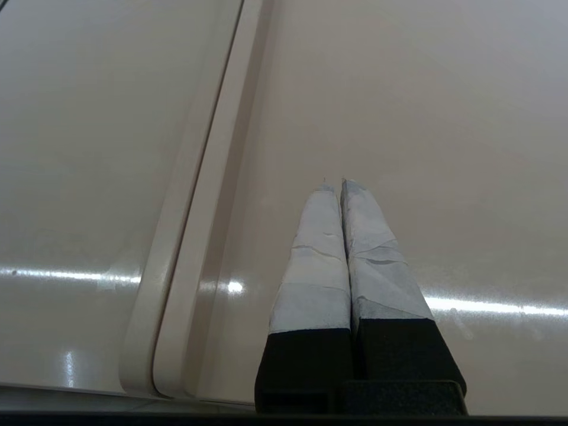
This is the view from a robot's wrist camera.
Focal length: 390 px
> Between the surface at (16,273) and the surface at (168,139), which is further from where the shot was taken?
the surface at (168,139)
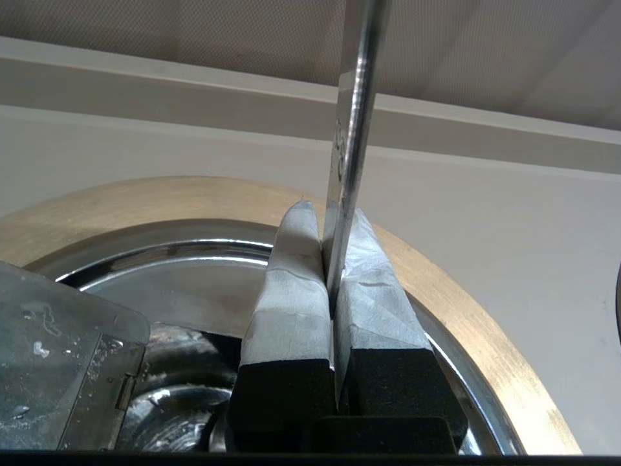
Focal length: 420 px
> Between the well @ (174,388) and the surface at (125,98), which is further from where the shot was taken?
the surface at (125,98)
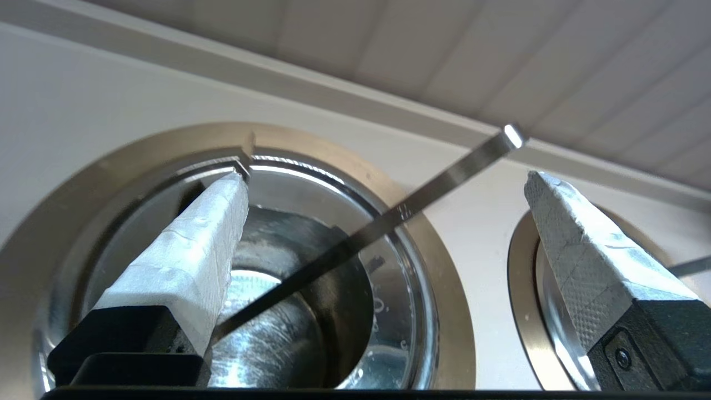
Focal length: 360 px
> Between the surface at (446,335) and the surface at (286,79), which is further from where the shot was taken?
the surface at (286,79)
